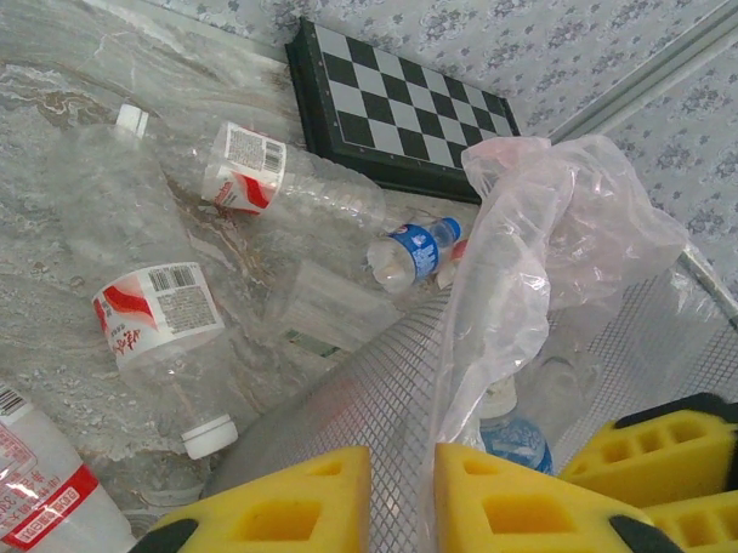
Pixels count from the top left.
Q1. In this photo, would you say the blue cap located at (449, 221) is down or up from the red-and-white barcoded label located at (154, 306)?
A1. up

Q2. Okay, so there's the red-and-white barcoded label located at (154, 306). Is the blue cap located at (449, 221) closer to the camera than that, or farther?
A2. farther

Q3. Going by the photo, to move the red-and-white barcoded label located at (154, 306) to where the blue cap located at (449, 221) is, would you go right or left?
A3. right

